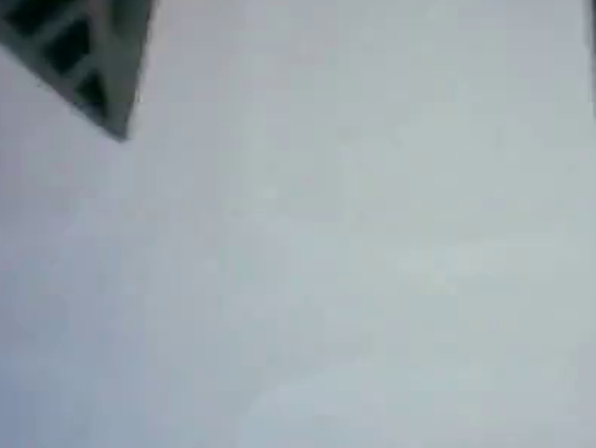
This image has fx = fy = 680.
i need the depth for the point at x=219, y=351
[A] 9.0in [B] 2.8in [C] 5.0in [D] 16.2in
[A] 9.0in
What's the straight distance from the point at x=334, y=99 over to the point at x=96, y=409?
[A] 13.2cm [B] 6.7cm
[A] 13.2cm
